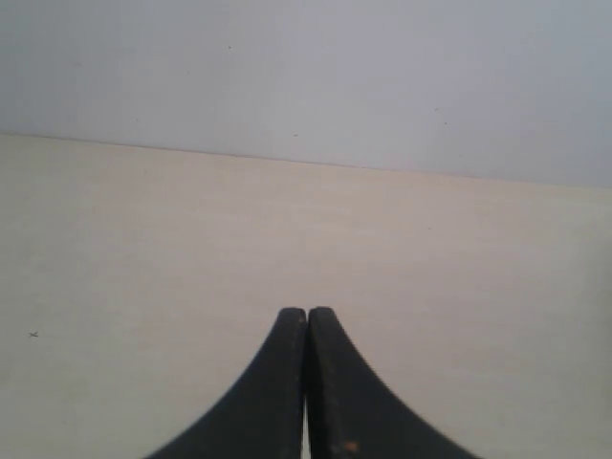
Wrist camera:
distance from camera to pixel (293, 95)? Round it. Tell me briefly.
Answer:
The camera sees pixel (293, 95) at a depth of 0.64 meters.
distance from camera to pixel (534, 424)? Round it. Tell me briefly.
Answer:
The camera sees pixel (534, 424) at a depth of 0.36 meters.
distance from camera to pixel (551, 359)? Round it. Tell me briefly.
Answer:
The camera sees pixel (551, 359) at a depth of 0.41 meters.
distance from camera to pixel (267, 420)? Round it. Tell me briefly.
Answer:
The camera sees pixel (267, 420) at a depth of 0.07 meters.
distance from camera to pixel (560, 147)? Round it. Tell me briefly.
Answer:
The camera sees pixel (560, 147) at a depth of 0.63 meters.
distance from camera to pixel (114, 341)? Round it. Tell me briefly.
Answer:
The camera sees pixel (114, 341) at a depth of 0.42 meters.
